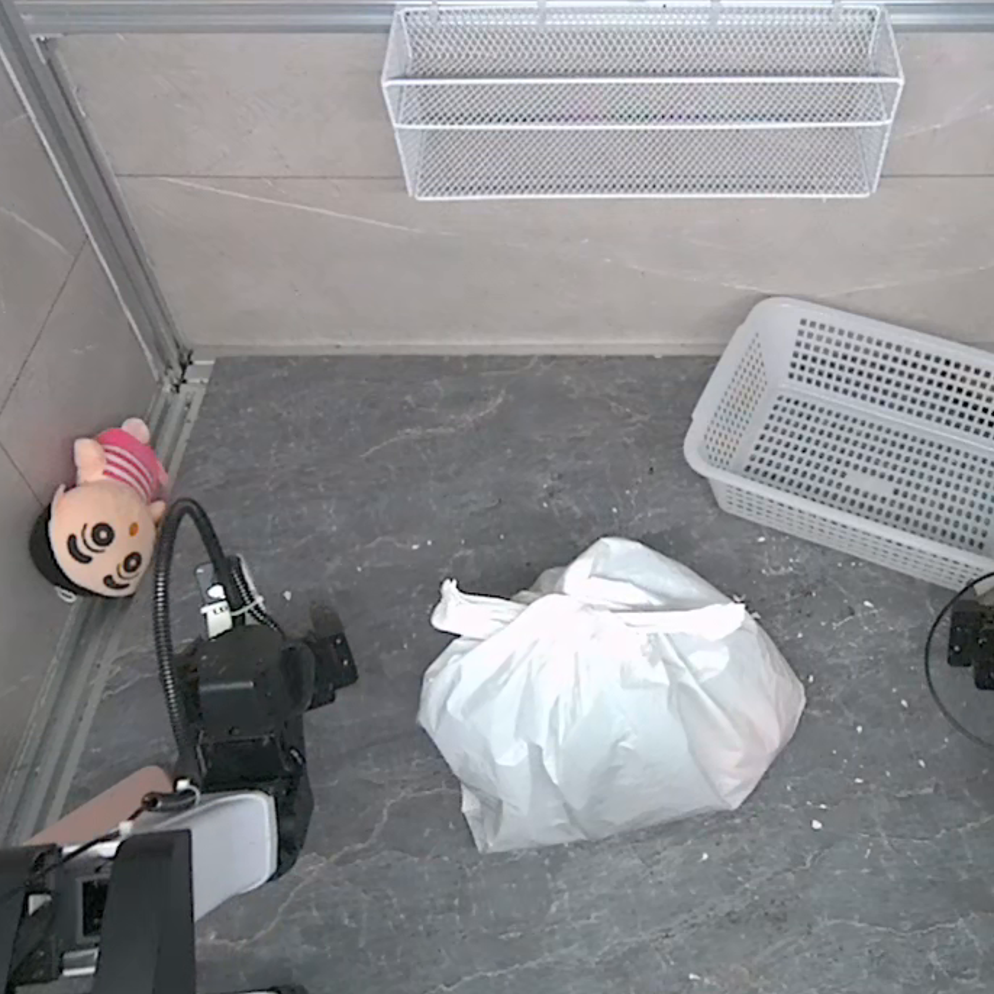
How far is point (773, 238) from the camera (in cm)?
116.0
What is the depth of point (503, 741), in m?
0.742
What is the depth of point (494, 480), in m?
1.120
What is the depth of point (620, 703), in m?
0.731
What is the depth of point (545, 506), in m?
1.099
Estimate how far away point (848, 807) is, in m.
0.896
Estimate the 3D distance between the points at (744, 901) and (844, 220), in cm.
69.1
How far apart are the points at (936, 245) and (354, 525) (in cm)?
69.4
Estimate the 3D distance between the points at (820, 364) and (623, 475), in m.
0.251
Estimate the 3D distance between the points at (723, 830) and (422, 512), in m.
0.439
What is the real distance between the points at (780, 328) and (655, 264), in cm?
15.6
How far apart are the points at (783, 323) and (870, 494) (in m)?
0.207
